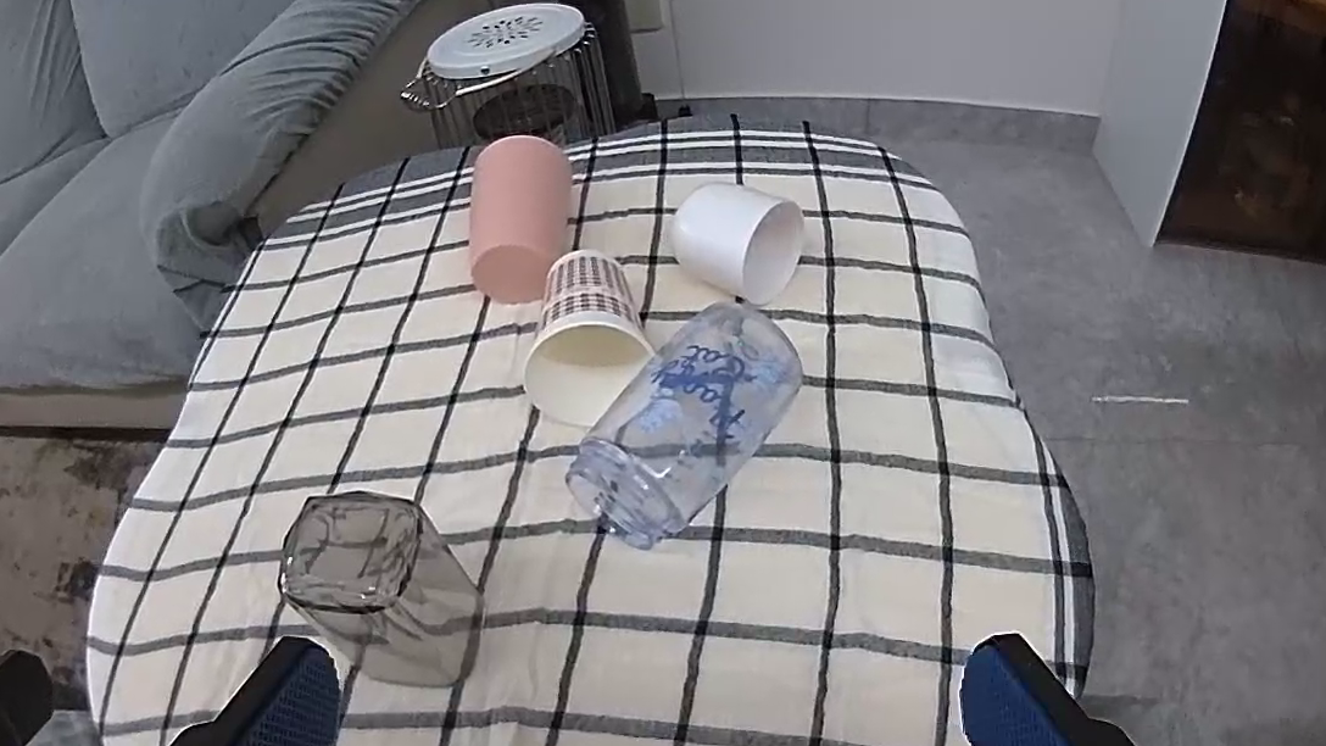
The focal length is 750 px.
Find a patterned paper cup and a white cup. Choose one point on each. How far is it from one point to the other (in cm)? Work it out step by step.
Patterned paper cup: pixel (588, 346), depth ≈ 39.3 cm
White cup: pixel (736, 237), depth ≈ 42.5 cm
Gap across the image ≈ 10.7 cm
Depth gap = 42.5 − 39.3 = 3.2 cm
Distance = √(gap across the image² + depth gap²) = √(10.7² + 3.2²) = 11.2 cm
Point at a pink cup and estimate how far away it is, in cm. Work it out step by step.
Position in the image: (519, 193)
Edges: (471, 216), (568, 222)
Span in the image = √((568 − 471)² + (222 − 216)²) = 97 px
Real span ≈ 6.5 cm
Distance = focal length × real span / span in the image = 750 × 6.5 / 97 = 50.3 cm
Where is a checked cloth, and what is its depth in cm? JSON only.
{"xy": [716, 731], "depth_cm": 31.1}
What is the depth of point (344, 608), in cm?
27.9
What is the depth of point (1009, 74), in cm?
126.4
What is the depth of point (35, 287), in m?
0.799
